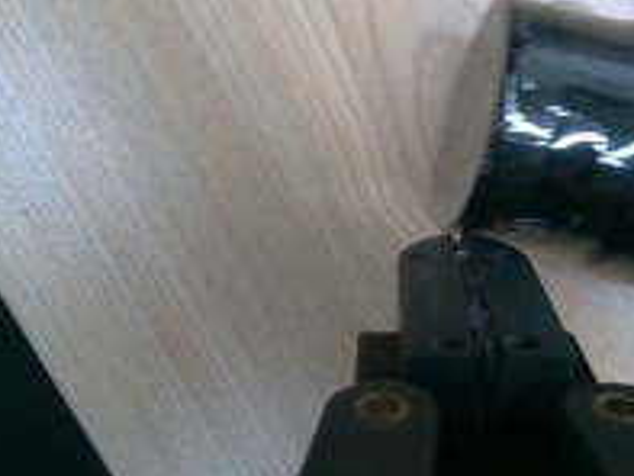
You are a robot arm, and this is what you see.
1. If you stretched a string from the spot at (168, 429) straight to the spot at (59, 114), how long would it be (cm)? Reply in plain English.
The segment joining the spot at (168, 429) and the spot at (59, 114) has a length of 6.7 cm.
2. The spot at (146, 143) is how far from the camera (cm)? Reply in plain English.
In camera coordinates, the spot at (146, 143) has a depth of 14.1 cm.
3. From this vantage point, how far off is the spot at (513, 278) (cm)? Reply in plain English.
Along the camera's viewing axis, the spot at (513, 278) is 8.9 cm out.
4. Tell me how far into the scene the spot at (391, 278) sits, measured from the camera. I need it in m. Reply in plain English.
From the lens, the spot at (391, 278) is about 0.137 m away.
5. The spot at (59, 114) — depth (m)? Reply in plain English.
The distance between the lens and the spot at (59, 114) is 0.144 m.
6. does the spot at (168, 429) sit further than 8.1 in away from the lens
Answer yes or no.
No
